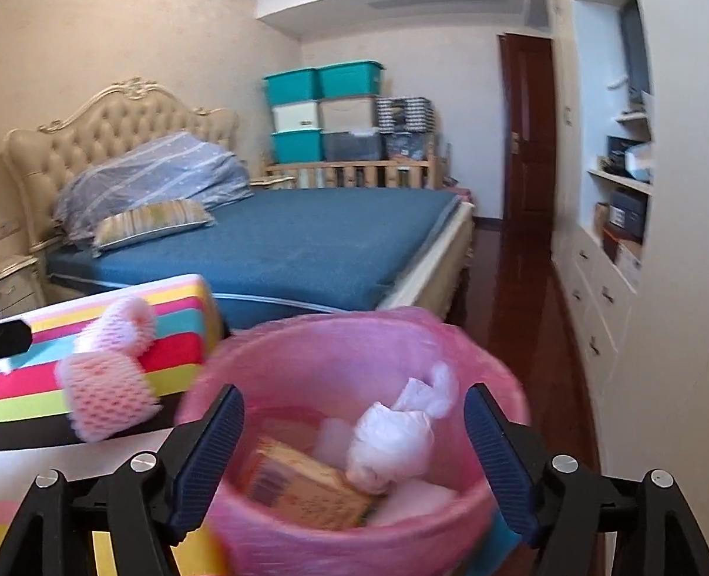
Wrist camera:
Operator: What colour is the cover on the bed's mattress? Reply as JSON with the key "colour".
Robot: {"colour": "blue"}
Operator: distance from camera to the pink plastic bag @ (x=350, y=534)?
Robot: 133 mm.
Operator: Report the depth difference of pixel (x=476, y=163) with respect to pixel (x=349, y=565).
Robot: 3461 mm.
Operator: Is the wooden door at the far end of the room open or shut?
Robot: It looks shut
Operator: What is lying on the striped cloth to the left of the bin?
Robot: Pink and white foam netting
